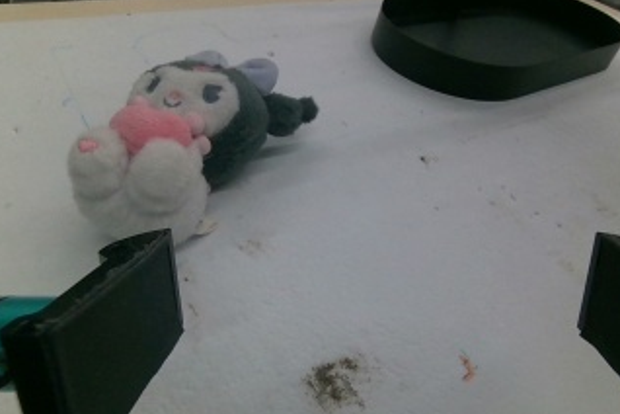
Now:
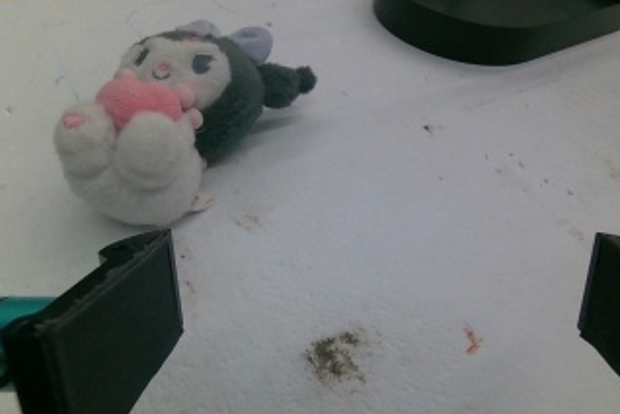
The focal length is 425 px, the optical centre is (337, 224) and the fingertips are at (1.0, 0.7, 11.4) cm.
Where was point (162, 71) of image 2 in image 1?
[173, 99]
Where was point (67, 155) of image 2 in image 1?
[80, 178]
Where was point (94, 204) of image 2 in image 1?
[101, 225]
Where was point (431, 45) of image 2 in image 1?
[426, 80]
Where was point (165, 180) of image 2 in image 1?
[174, 205]
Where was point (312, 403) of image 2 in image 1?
out of view
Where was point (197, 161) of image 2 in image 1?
[204, 186]
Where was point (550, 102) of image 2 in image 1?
[540, 138]
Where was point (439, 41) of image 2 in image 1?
[434, 76]
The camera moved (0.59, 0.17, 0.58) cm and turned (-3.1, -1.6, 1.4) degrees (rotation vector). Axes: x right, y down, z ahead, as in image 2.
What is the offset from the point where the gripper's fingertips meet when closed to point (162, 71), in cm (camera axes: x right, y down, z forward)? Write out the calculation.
Same point in image 1: (173, 99)
Lens distortion: small
With the camera's turn undone = (173, 99) rotated by (3.1, 1.6, -1.4) degrees = (181, 79)
Parallax in x = 181 - 162 = 19 px
Pixels from centre = 181 - 337 = -156 px
Depth = (focal length * move right - pixels from centre * move ahead) / parallax = (425 * 0.59 - (-156) * 0.58) / 19 = (250.75 - (-90.48)) / 19 = 341.23 / 19 = 18.0 cm
Right of the camera = (x - centre x) * depth / focal length = (162 - 337) * 18.0 / 425 = -7.4 cm
Down from the camera = (y - centre y) * depth / focal length = (71 - 224) * 18.0 / 425 = -6.5 cm
Offset = (right, down, depth) - fingertips = (-7.4, -6.5, 18.0) - (1.0, 0.7, 11.4) = (-8.4, -7.2, 6.6) cm
Between the fingers? no
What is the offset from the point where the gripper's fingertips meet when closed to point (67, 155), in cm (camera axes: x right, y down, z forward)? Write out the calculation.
Same point in image 1: (80, 178)
Lens distortion: small
With the camera's turn undone = (80, 178) rotated by (3.1, 1.6, -1.4) degrees = (93, 162)
Parallax in x = 93 - 67 = 26 px
Pixels from centre = 93 - 337 = -244 px
Depth = (focal length * move right - pixels from centre * move ahead) / parallax = (425 * 0.59 - (-244) * 0.58) / 26 = (250.75 - (-141.52)) / 26 = 392.27 / 26 = 15.1 cm
Right of the camera = (x - centre x) * depth / focal length = (67 - 337) * 15.1 / 425 = -9.6 cm
Down from the camera = (y - centre y) * depth / focal length = (155 - 224) * 15.1 / 425 = -2.5 cm
Offset = (right, down, depth) - fingertips = (-9.6, -2.5, 15.1) - (1.0, 0.7, 11.4) = (-10.6, -3.2, 3.7) cm
Between the fingers? no
